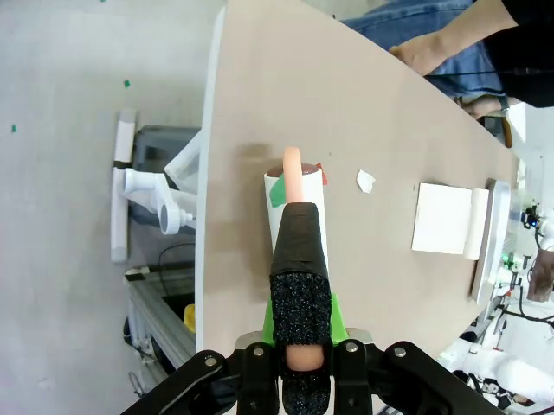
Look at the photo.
Point column 17, row 314 and point column 122, row 346: which one is nearer to the camera? Tell me briefly. Point column 17, row 314 is closer.
Does point column 351, row 112 lie farther from the camera than point column 93, row 183? no
I'd like the distance from the camera to point column 34, row 101. Tell me briefly. Roughly 74.2 cm.
If I drew a straight line from point column 31, row 103 to point column 17, row 314, how long would it be? Tell me briefly. It's about 70.9 cm.
For this image, determine the depth of point column 31, row 103. Tell me briefly. Its depth is about 73.7 cm.
Range to point column 101, row 17? Tell me briefly. About 81.6 cm.
